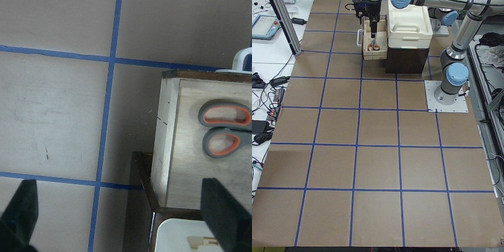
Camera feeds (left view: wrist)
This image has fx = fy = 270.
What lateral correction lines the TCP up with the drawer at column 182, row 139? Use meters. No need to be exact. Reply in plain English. Maybe 0.10m to the right.
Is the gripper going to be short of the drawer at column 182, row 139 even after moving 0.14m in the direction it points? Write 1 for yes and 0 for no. 1
